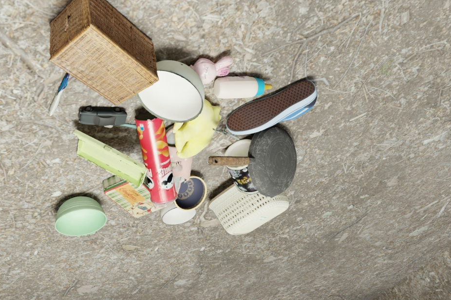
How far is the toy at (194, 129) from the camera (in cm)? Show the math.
Endpoints: (174, 145), (220, 109)
Real span ≈ 14.4 cm
Span in pixels = sqrt((220 - 174)^2 + (145 - 109)^2) = 58 px
Focal length ≈ 450 px
Distance from the camera = focal length * real span / span in pixels = 450 * 14.4 / 58 = 111.7 cm
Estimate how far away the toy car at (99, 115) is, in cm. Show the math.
Endpoints: (78, 115), (126, 117)
Real span ≈ 11.3 cm
Span in pixels = sqrt((126 - 78)^2 + (117 - 115)^2) = 48 px
Distance from the camera = focal length * real span / span in pixels = 450 * 11.3 / 48 = 105.9 cm
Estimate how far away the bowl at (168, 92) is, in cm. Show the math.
Endpoints: (137, 93), (204, 93)
Real span ≈ 14.5 cm
Span in pixels = 204 - 137 = 67 px
Distance from the camera = focal length * real span / span in pixels = 450 * 14.5 / 67 = 97.4 cm
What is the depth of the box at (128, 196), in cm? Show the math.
Endpoints: (108, 177), (153, 212)
Real span ≈ 16.9 cm
Span in pixels = sqrt((153 - 108)^2 + (212 - 177)^2) = 57 px
Distance from the camera = focal length * real span / span in pixels = 450 * 16.9 / 57 = 133.4 cm
